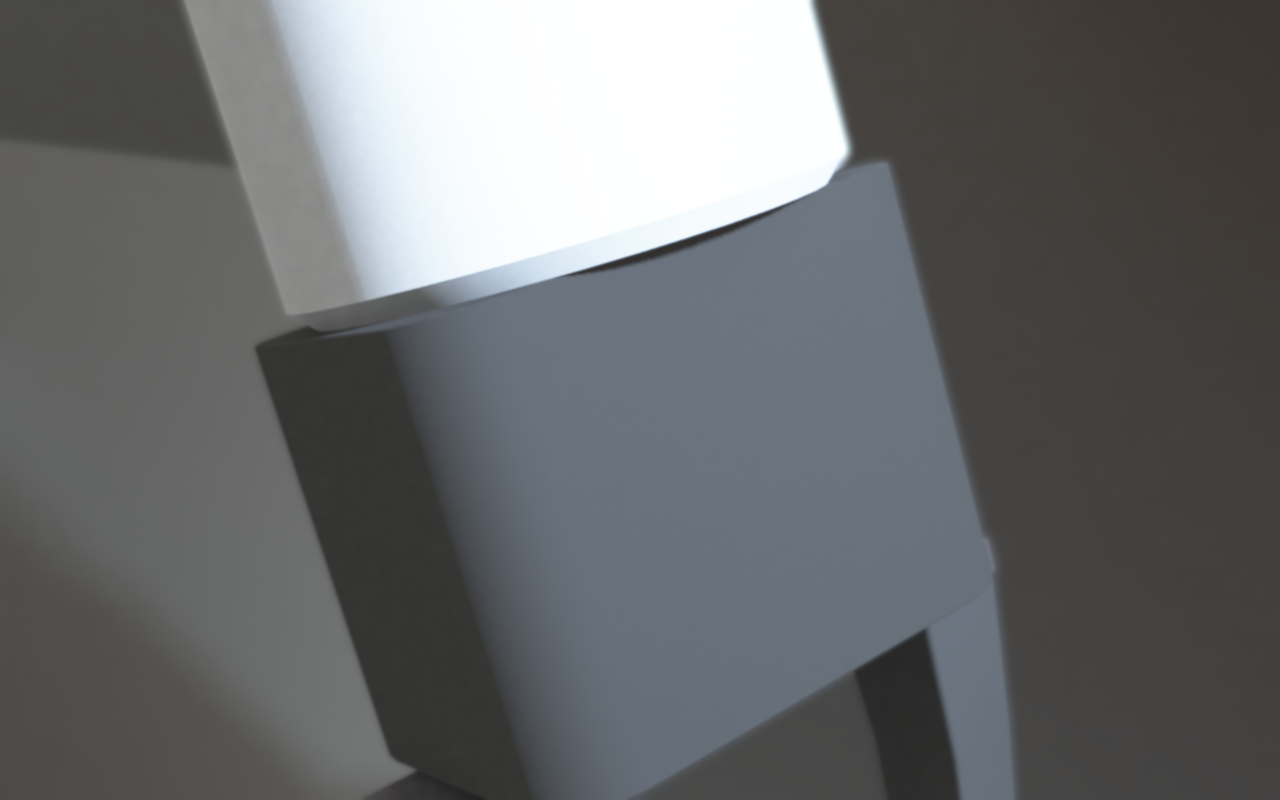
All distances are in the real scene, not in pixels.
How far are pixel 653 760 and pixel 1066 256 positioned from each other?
2.449 meters

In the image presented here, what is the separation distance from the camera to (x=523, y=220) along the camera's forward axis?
0.530 ft

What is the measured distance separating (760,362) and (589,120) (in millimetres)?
38

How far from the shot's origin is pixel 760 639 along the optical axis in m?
0.180

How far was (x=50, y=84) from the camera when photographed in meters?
3.179

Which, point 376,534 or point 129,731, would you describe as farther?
point 129,731

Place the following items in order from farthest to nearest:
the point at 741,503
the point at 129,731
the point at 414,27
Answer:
the point at 129,731, the point at 741,503, the point at 414,27

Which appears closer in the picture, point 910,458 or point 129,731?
point 910,458

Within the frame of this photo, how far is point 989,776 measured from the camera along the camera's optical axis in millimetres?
228

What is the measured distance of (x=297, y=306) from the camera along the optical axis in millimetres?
182

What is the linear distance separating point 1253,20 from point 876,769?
2403 millimetres

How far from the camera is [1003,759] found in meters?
0.230

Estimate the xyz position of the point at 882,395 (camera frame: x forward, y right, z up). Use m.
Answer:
(0.192, 0.031, 0.001)

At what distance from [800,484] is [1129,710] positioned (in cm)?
160.7

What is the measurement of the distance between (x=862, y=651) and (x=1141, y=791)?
1517mm

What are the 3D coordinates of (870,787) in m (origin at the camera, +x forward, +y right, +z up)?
(1.587, 0.240, -0.404)

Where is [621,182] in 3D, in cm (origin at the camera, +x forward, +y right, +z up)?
(16.2, -0.2, 2.3)

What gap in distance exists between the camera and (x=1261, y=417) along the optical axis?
2119mm

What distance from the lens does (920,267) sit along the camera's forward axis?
2481 mm

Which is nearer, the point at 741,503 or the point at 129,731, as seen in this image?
the point at 741,503

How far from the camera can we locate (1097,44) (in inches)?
128.23

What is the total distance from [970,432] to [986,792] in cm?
191.7

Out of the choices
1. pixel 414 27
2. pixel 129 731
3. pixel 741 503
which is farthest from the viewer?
pixel 129 731
